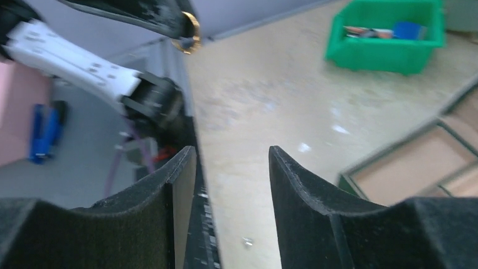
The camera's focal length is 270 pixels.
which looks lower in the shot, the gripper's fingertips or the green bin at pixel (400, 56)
the gripper's fingertips

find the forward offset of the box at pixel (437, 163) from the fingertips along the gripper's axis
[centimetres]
10.4 centimetres

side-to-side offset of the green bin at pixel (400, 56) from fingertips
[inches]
11.3 inches to the right

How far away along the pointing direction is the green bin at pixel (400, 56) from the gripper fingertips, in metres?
0.297 metres

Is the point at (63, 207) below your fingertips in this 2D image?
yes

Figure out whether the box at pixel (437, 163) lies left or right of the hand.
right

